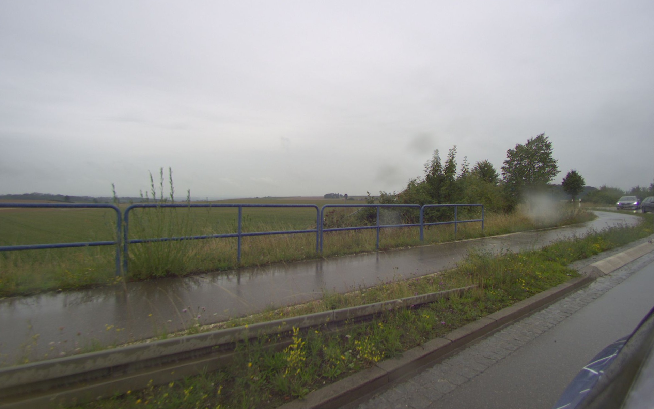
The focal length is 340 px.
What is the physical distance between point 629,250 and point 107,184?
12.8 meters

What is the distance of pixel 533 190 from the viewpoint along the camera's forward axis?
27.0m

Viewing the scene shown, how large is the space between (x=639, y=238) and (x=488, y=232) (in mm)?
4945

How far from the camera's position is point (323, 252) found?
7.96 metres

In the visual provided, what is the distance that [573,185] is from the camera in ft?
188

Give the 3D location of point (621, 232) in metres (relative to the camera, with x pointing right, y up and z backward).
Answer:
(9.21, -0.96, -10.43)

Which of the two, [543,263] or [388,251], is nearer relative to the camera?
[543,263]

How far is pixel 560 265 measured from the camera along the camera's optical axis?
6.89 m

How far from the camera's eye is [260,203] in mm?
6936

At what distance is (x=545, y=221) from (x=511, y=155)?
12873mm

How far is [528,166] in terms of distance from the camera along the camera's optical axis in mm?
26044

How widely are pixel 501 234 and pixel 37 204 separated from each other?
13913mm

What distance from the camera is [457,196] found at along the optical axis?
55.1ft

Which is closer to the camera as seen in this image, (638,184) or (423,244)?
(423,244)

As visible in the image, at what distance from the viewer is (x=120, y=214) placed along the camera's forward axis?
5.38 m

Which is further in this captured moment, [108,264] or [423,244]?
[423,244]

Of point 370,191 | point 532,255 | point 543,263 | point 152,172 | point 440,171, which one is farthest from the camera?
point 370,191

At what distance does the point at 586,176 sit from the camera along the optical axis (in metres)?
56.6

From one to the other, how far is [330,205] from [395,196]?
11536mm

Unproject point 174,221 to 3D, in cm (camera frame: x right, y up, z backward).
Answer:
(-264, -35, -602)

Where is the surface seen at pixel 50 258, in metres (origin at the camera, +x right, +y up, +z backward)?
(-4.61, -0.94, -5.73)

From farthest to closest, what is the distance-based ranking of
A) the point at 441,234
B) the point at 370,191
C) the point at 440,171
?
the point at 370,191 > the point at 440,171 > the point at 441,234

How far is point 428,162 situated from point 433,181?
1060 millimetres
